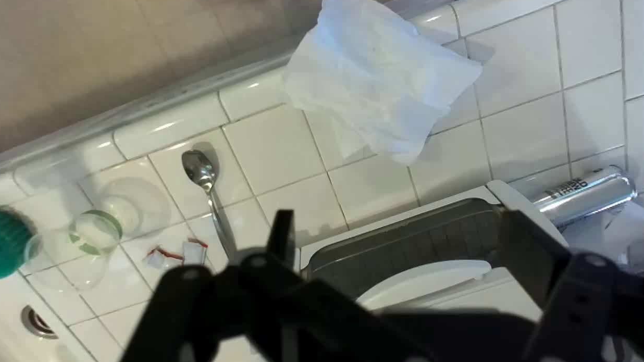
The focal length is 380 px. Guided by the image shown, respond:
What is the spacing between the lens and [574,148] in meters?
0.542

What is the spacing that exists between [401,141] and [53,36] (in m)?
1.324

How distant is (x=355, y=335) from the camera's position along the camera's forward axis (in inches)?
3.13

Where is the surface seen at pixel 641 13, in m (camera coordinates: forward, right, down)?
(0.470, 0.396, -0.208)

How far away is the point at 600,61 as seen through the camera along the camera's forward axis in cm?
49.2

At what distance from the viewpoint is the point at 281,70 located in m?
0.490

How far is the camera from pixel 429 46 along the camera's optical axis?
0.429 metres

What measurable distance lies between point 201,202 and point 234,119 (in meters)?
0.138

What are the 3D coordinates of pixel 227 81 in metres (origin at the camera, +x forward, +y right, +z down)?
(0.529, -0.129, -0.137)

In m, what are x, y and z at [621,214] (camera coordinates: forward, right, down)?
(0.560, 0.442, 0.050)

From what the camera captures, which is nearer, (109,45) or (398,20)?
(398,20)

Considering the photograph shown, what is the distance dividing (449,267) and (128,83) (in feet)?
4.400

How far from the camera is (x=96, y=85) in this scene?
1.346 m

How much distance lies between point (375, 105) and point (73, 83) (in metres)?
1.298

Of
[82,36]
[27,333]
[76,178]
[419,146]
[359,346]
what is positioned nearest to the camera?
[359,346]

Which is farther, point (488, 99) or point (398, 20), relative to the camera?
point (488, 99)

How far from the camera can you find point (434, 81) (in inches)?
17.02

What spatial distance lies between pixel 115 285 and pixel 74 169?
204mm

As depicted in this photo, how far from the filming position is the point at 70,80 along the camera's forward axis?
132.9 cm

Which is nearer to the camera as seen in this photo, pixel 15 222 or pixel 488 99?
pixel 488 99

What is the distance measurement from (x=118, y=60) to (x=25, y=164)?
91.9 centimetres

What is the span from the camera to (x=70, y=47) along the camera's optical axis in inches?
50.60

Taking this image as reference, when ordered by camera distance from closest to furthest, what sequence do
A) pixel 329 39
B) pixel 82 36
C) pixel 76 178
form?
1. pixel 329 39
2. pixel 76 178
3. pixel 82 36
